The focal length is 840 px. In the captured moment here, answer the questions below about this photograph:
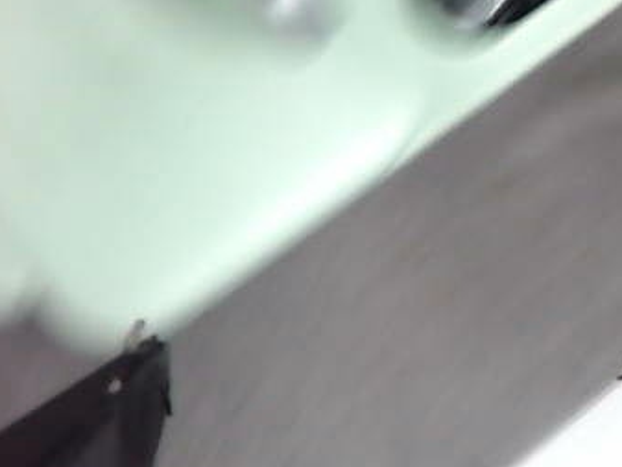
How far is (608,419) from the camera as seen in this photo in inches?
15.63

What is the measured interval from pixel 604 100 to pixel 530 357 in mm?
133

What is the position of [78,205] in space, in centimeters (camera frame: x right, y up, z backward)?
(-8.4, 1.1, -32.0)

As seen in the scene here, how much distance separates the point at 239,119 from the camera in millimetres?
317

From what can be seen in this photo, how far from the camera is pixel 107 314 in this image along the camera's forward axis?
0.322 m

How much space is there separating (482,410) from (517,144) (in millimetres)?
129

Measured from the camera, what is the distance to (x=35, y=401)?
1.336 feet

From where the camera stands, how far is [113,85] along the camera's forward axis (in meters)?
0.319

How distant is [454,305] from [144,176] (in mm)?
165

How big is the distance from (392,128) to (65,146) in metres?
0.121

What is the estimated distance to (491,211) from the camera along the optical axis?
15.88 inches

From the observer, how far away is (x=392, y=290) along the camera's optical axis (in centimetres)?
40.4

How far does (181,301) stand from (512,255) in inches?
6.50

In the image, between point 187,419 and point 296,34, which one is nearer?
point 296,34

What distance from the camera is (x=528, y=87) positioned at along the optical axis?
15.96 inches

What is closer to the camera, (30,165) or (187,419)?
(30,165)

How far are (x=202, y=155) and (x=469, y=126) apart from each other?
0.490 ft

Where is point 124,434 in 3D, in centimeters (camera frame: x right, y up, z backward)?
(-2.3, -2.5, -11.1)

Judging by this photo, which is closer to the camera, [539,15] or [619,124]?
[539,15]

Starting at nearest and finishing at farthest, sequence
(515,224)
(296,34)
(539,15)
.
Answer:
(296,34) → (539,15) → (515,224)

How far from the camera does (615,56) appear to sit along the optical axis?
0.405 m

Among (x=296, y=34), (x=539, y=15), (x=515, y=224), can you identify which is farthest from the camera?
(x=515, y=224)

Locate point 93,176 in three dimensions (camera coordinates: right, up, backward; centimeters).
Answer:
(-7.9, 2.2, -32.0)
